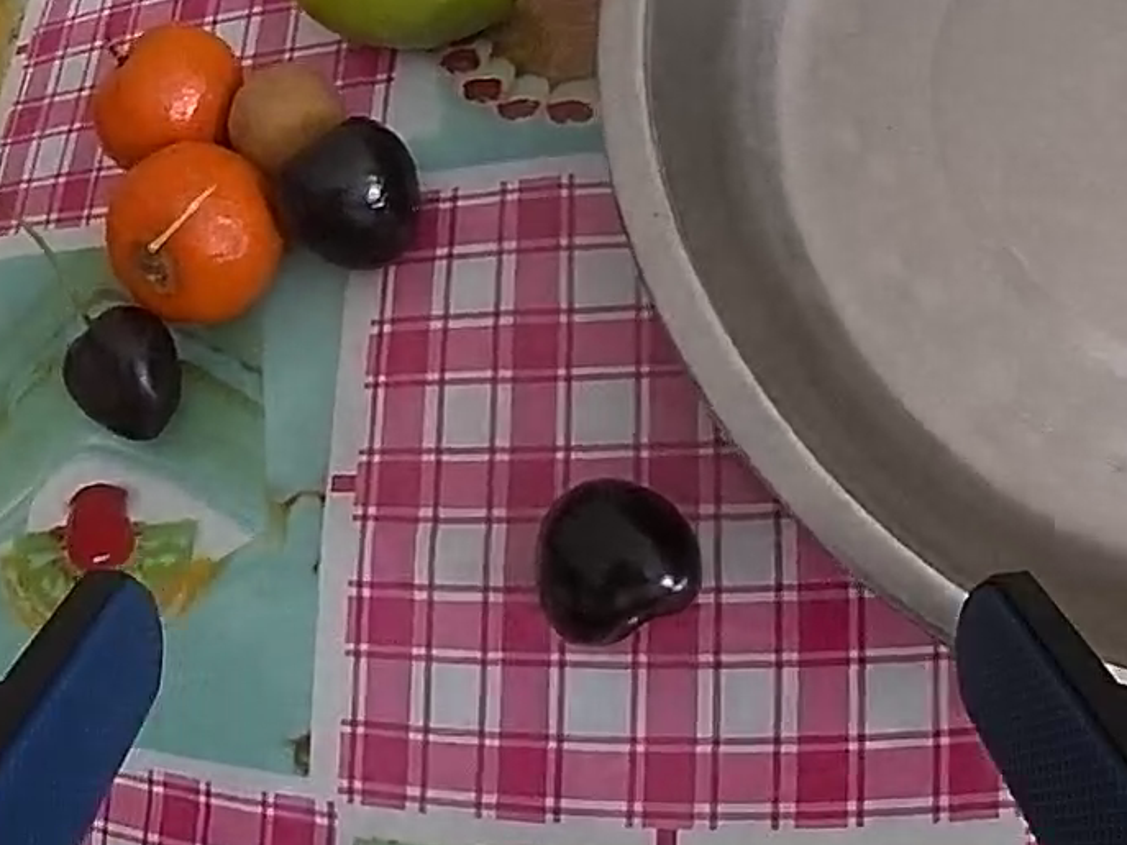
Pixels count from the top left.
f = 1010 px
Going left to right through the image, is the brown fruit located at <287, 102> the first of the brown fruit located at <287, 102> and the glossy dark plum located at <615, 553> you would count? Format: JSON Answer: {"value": "yes"}
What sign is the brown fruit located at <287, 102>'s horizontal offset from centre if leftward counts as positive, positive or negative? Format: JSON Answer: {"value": "positive"}
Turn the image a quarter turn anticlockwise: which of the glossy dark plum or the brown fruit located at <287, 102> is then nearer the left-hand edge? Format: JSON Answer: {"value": "the brown fruit"}
